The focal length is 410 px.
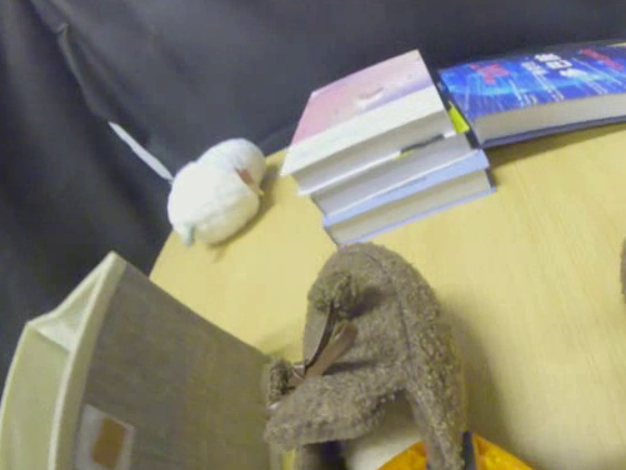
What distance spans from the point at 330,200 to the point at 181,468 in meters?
0.29

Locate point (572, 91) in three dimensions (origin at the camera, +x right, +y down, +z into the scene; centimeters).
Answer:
(23.2, -17.1, 31.7)

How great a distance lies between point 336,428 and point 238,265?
38.4cm

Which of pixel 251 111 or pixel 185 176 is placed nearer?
pixel 185 176

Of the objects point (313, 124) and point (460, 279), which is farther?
point (313, 124)

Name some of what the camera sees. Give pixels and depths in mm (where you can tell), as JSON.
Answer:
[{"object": "pale wooden table", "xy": [596, 324], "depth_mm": 201}, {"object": "white plush", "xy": [216, 193], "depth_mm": 521}, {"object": "fuzzy brown shoe", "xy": [377, 361]}, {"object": "box", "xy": [146, 449], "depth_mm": 182}]

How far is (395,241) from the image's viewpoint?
374mm

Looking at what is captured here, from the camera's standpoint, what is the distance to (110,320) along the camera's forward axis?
21.5 cm

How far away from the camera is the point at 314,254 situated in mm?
429

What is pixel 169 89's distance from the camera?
2.476 feet

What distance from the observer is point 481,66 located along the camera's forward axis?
1.425ft

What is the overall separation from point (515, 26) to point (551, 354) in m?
0.68

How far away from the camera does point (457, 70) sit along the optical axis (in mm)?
447

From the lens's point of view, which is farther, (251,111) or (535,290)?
(251,111)

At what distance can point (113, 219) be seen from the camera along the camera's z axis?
0.77 metres

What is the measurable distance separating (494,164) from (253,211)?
12.51 inches

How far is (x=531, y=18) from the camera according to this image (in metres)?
0.57

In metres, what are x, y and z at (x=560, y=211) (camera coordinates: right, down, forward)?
(0.198, -0.027, 0.291)
